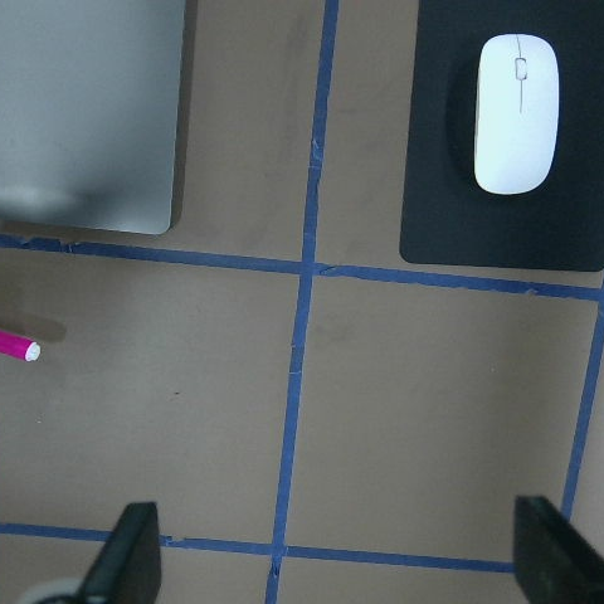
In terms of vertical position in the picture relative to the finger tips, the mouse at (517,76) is further up.
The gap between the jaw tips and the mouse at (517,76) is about 367 mm.
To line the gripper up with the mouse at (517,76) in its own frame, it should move 149 mm right and 189 mm up.
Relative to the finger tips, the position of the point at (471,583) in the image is lower.
